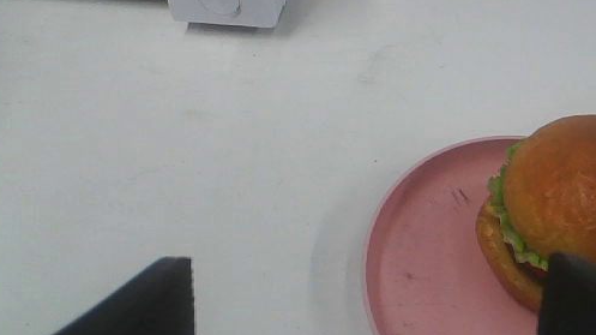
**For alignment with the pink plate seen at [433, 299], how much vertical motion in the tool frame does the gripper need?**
Jog 15.1 cm down.

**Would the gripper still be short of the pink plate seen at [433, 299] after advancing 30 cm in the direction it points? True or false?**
False.

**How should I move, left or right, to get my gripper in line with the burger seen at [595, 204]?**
The answer is right.

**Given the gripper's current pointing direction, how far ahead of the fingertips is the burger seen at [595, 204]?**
17.5 cm or so.

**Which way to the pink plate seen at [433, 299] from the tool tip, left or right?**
Right!

